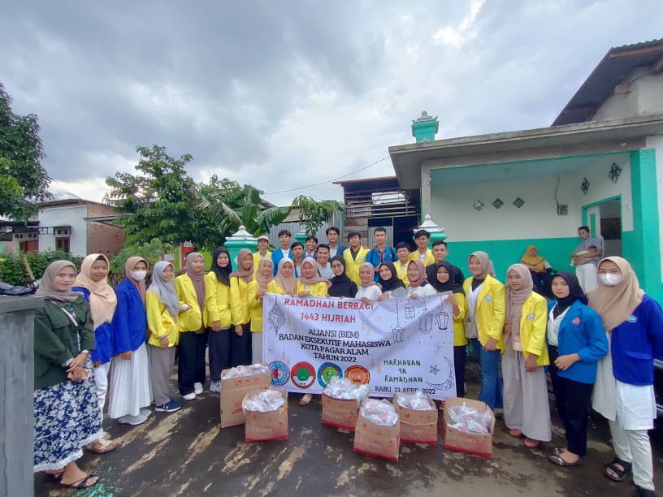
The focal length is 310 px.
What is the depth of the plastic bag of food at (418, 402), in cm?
264.6
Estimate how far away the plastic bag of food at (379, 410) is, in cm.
244.3
